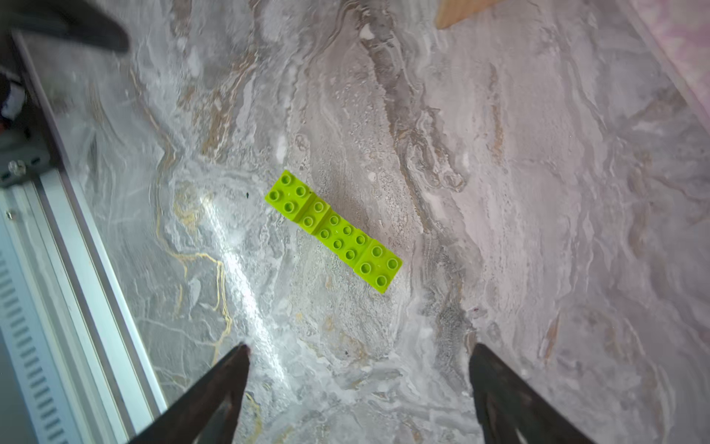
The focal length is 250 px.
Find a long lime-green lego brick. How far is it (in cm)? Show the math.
Location: (373, 262)
Endpoints: (275, 183), (393, 278)
Size in the image = √((393 - 275)² + (278 - 183)²) = 151 px
True size ≈ 12.8 cm
Distance = focal length · true size / size in the image = 250 · 12.8 / 151 = 21.2 cm
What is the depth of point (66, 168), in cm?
29.8
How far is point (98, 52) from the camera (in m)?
0.32
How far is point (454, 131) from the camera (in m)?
0.31
